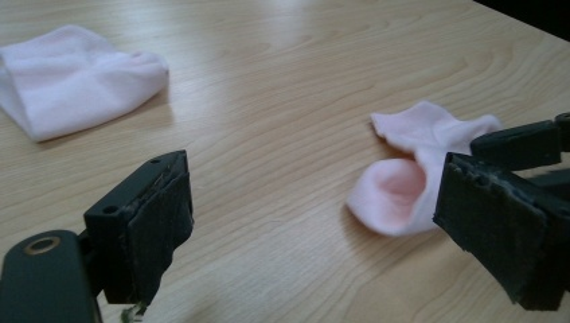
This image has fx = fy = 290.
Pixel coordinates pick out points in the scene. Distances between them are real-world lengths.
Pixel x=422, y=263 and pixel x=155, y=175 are 0.130 metres apart.
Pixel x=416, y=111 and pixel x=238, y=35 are 0.176 metres apart.
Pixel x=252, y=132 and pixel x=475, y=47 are 0.299 metres apart.
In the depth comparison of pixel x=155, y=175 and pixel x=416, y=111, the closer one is pixel x=155, y=175.
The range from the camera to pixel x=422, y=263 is 0.143 metres.
